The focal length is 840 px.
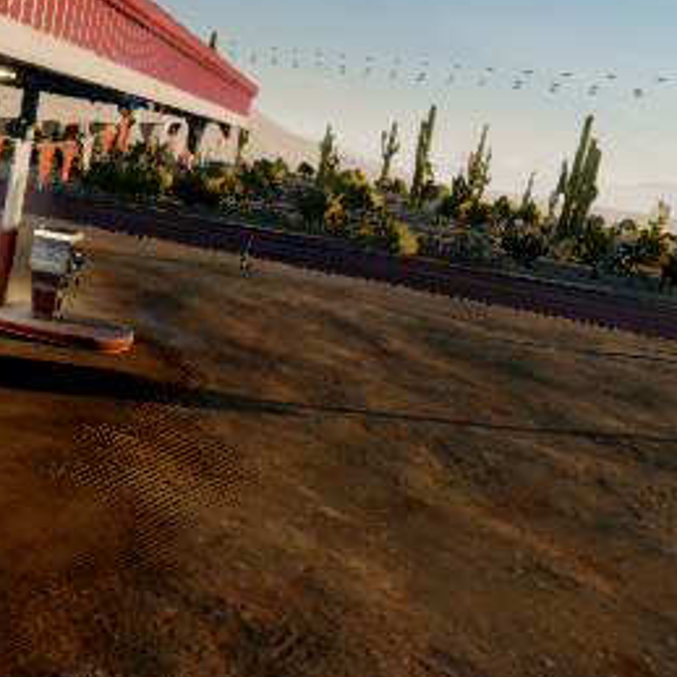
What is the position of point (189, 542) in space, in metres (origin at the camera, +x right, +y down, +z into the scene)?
(-1.46, 1.89, 8.06)

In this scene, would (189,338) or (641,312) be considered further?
(641,312)

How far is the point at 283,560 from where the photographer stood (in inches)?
323

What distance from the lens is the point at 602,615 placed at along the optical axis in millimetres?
8898

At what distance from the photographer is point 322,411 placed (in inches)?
507

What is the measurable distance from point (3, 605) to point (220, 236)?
2193 cm

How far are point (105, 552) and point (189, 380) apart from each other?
18.6ft

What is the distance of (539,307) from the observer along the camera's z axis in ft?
83.5

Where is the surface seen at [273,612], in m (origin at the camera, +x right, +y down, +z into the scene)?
(-0.61, 2.22, 7.26)

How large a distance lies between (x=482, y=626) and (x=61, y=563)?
12.2ft

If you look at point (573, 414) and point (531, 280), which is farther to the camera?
point (531, 280)

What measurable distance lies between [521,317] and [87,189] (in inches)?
795

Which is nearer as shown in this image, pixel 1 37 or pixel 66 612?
pixel 1 37

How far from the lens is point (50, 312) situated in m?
13.5

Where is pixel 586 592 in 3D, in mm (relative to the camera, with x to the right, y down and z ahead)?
(2265, 2387, 9250)

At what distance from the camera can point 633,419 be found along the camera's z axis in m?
16.0

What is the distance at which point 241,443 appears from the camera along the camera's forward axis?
1089cm

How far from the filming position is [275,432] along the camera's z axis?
11519 mm

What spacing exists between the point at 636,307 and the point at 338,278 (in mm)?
11351

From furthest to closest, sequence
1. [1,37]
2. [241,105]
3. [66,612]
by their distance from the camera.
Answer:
1. [241,105]
2. [66,612]
3. [1,37]

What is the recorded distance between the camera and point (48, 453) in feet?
30.1

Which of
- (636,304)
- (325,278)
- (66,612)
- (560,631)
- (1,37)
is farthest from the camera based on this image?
(636,304)

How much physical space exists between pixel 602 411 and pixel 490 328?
5.34 metres
